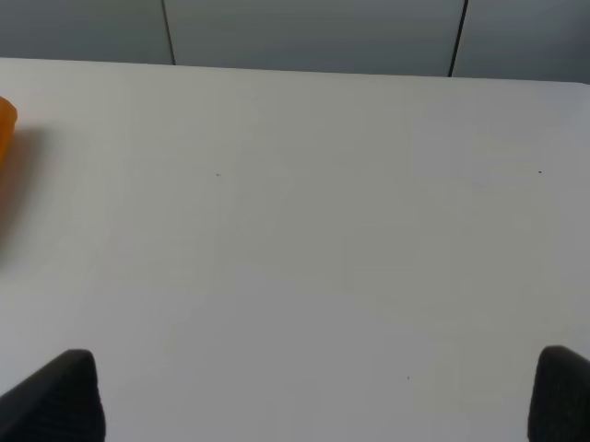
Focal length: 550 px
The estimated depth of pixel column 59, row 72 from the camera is 667 mm.
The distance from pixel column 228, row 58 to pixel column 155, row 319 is 512 mm.
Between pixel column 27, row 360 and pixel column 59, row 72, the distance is 397 mm.
